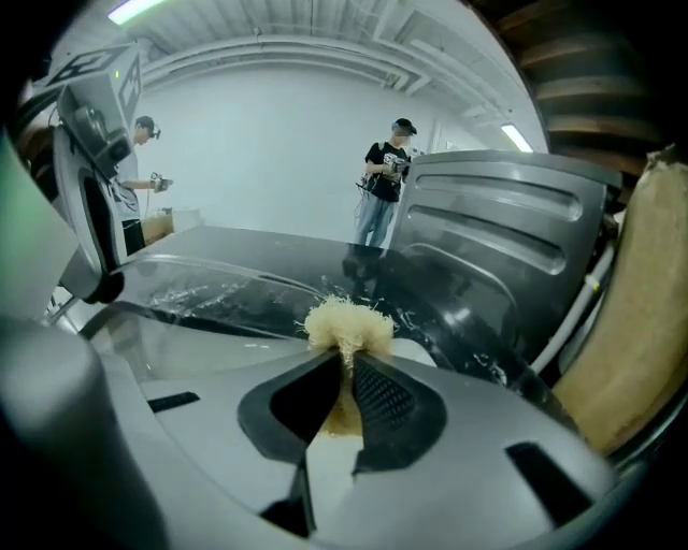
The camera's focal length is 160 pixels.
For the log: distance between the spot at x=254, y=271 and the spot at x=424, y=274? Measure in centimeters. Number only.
28.2
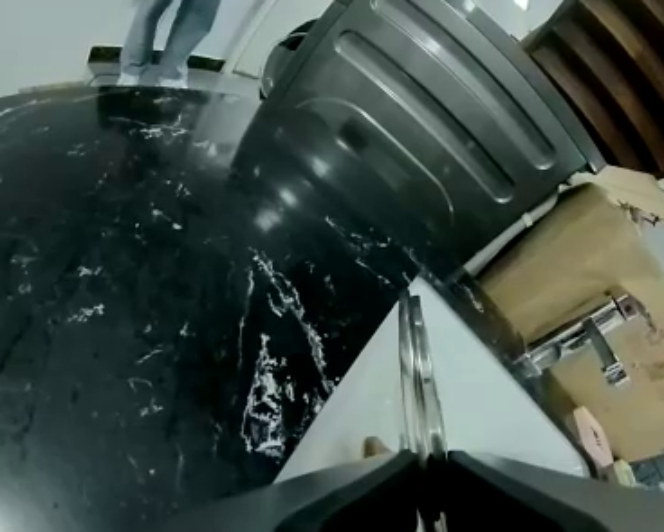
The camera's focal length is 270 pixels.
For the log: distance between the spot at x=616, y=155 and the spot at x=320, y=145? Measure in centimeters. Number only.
212.4
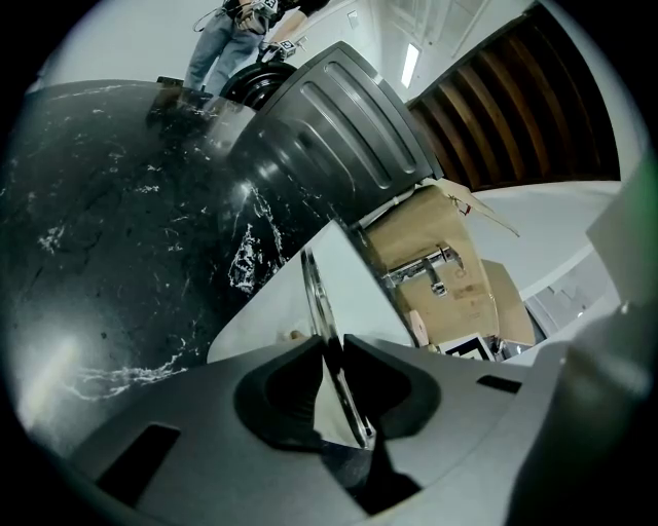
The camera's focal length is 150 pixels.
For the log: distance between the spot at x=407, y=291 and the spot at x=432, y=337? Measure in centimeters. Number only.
24.9
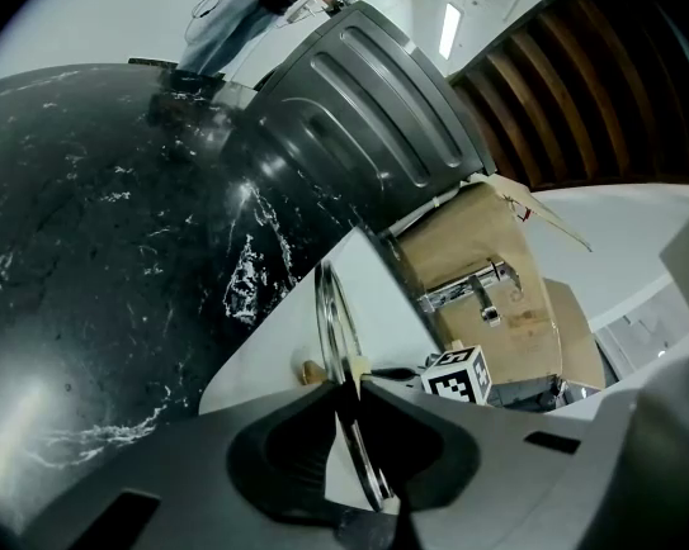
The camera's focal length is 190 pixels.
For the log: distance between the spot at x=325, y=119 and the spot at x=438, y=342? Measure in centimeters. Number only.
57.7
